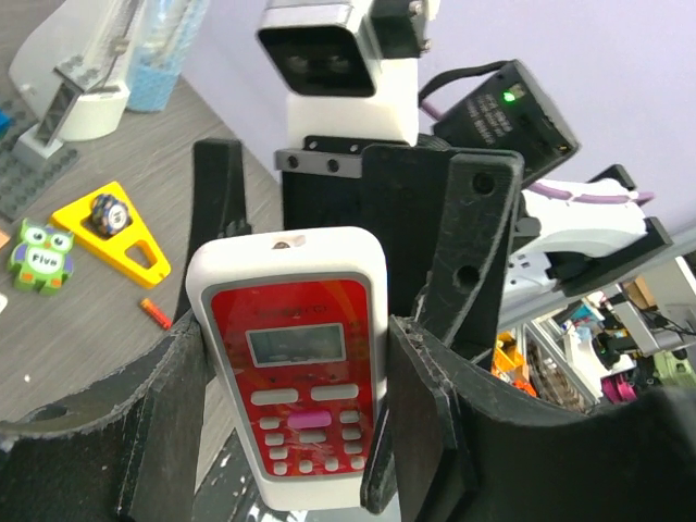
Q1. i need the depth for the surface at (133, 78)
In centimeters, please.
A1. 57.7 cm.

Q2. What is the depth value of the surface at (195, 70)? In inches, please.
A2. 31.0 in.

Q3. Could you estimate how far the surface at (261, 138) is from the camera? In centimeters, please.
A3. 82.0 cm.

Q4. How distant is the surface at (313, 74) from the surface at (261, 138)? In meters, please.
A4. 0.663 m.

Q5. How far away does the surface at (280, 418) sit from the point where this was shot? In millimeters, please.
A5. 153 mm.

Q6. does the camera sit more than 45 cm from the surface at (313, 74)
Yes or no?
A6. No.

